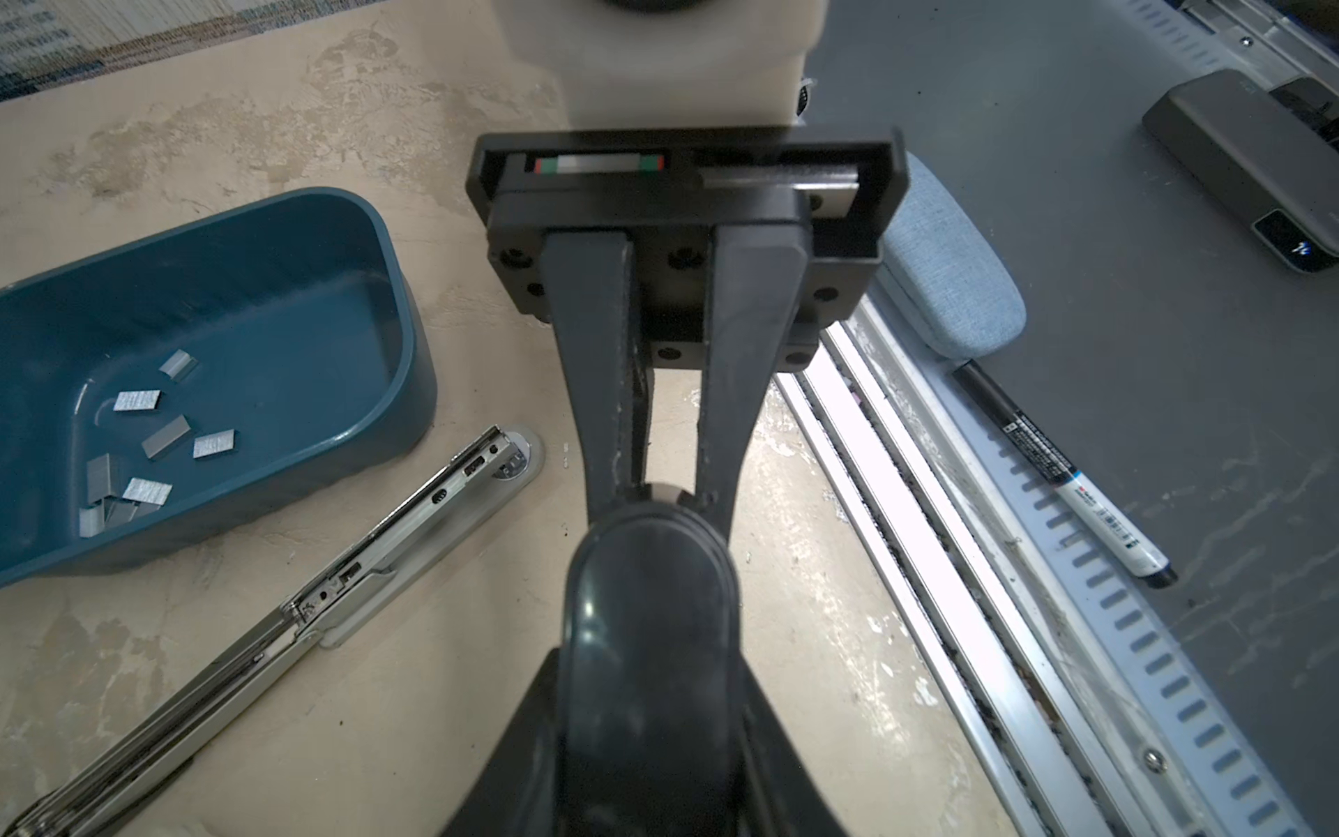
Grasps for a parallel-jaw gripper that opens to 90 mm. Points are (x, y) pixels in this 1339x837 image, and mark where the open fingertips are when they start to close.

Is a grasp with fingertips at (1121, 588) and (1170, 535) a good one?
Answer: No

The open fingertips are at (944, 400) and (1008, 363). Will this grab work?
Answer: No

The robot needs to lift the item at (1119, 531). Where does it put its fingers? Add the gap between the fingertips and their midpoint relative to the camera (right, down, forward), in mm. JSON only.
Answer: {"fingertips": [[1023, 496], [1068, 446]], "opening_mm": 45, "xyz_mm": [242, 38, 280]}

